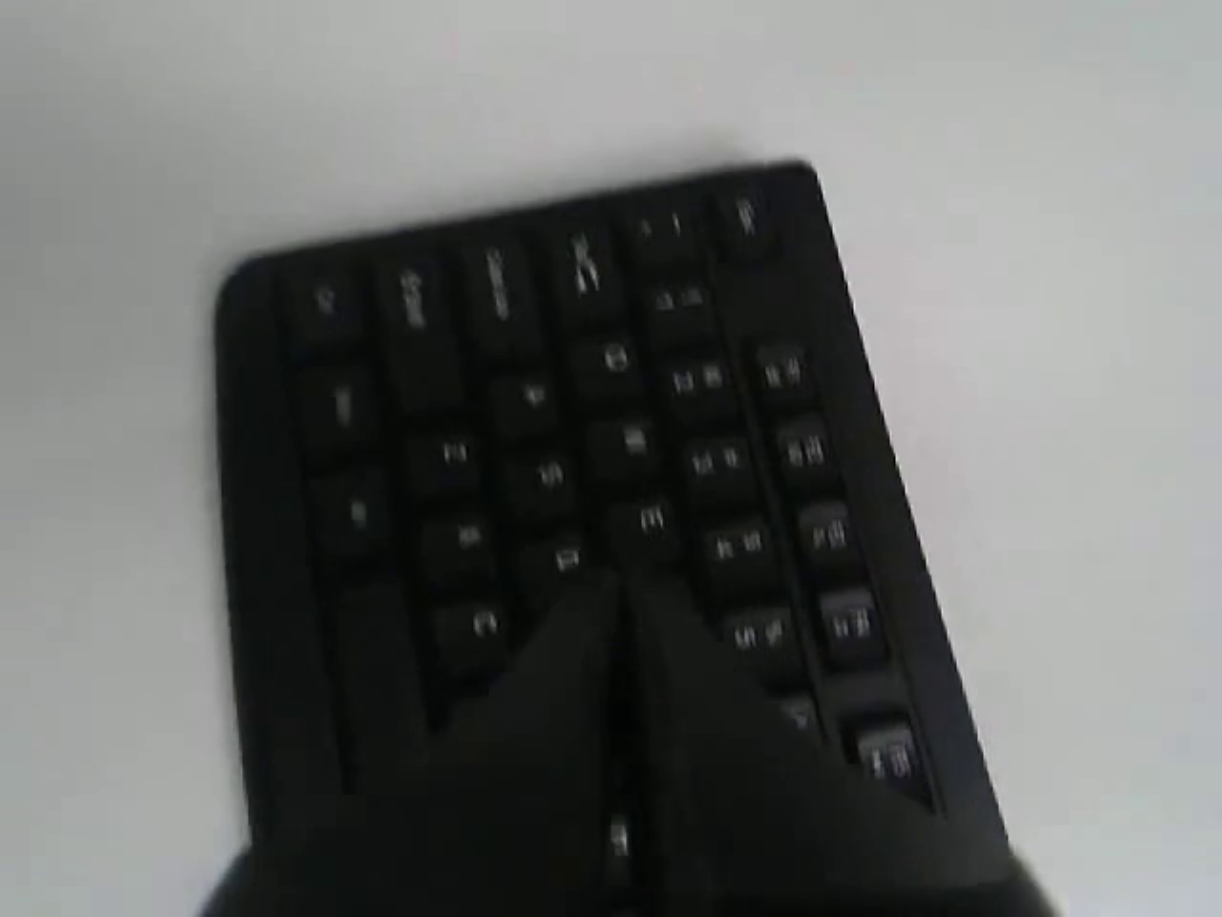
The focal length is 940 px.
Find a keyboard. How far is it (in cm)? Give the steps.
Pixel: (482, 409)
Edges: (230, 582), (903, 498)
Apparent size = √((903 - 230)² + (582 - 498)²) = 678 px
Real size ≈ 14.2 cm
Depth = focal length × real size / apparent size = 940 × 14.2 / 678 = 19.7 cm
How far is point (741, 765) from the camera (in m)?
0.070
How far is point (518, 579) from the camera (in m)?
0.194
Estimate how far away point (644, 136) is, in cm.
23.6
